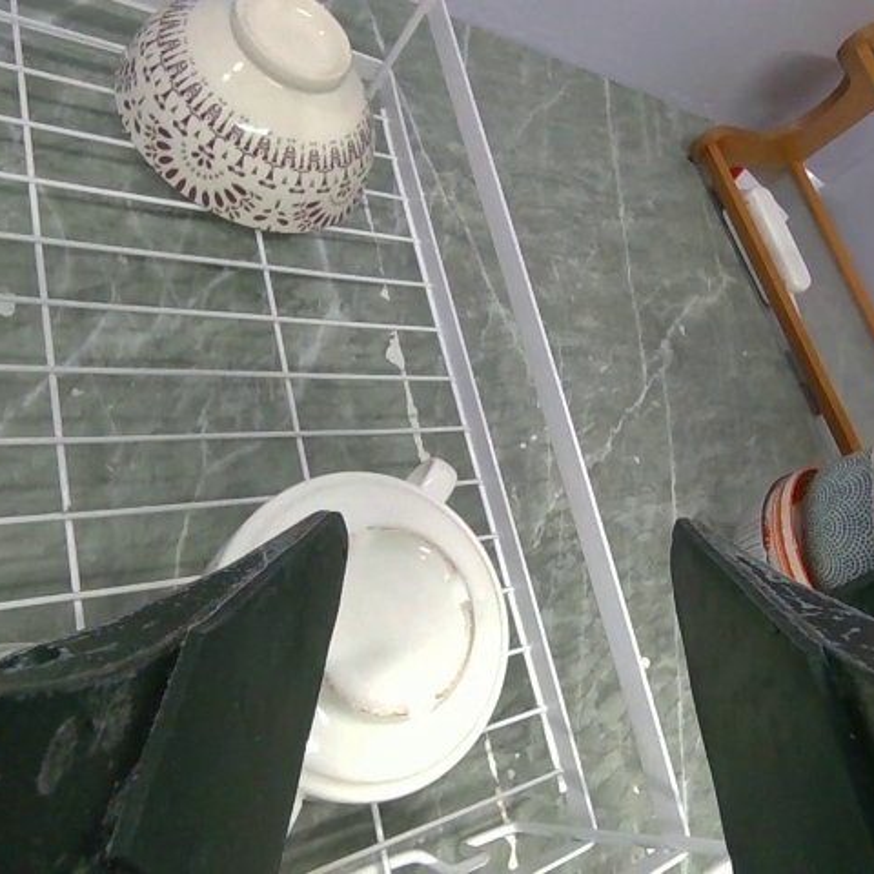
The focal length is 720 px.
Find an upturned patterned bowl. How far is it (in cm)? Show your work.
Location: (244, 102)
Endpoints: (116, 91), (372, 127)
Apparent size = √((372 − 116)² + (127 − 91)²) = 259 px
True size ≈ 10.3 cm
Depth = focal length × true size / apparent size = 720 × 10.3 / 259 = 28.6 cm
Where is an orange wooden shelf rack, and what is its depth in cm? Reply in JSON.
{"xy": [823, 219], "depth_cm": 72.2}
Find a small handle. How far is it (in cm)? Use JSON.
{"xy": [436, 479], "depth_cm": 27.6}
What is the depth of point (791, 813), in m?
0.09
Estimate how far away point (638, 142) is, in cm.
62.6
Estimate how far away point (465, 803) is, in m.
0.32
